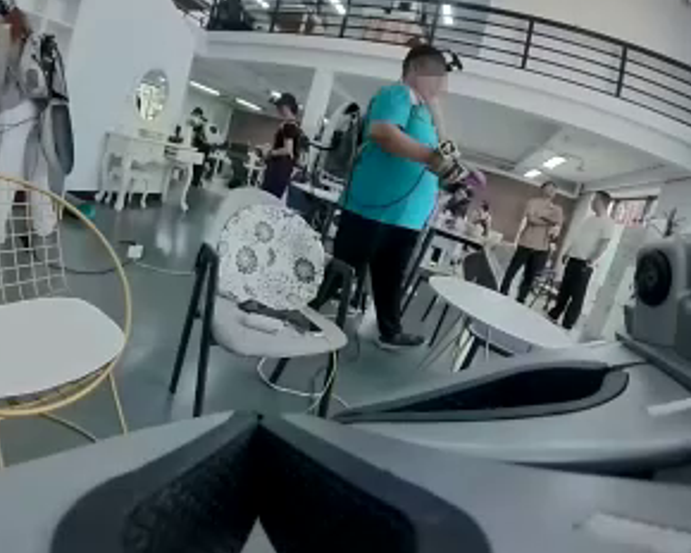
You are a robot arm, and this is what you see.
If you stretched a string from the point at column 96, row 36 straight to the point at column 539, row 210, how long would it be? 15.3 ft
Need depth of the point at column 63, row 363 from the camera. 1.7 ft
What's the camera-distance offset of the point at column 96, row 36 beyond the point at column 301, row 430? 6.8 ft
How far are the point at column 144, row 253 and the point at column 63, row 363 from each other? 6.4 ft
